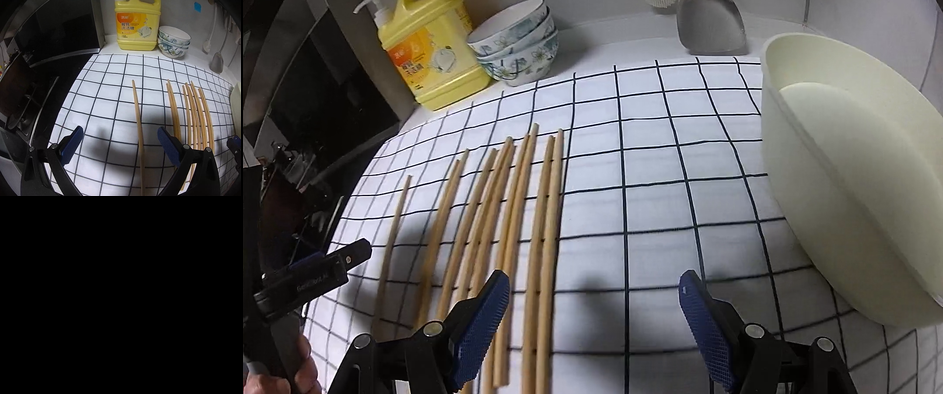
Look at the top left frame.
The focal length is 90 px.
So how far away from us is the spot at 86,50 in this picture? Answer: 0.307 m
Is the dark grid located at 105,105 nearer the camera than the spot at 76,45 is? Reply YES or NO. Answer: YES
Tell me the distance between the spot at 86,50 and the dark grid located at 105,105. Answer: 0.265 m
